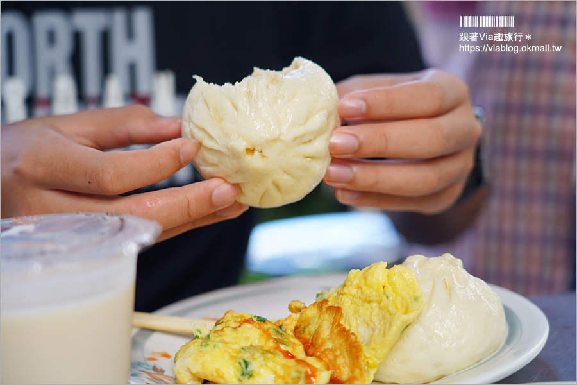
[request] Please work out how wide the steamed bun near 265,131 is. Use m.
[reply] 0.081m
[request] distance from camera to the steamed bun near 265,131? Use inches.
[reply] 13.0in
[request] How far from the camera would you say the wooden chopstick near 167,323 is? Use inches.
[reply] 13.3in
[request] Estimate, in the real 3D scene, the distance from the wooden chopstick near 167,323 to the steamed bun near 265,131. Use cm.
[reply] 11.1cm
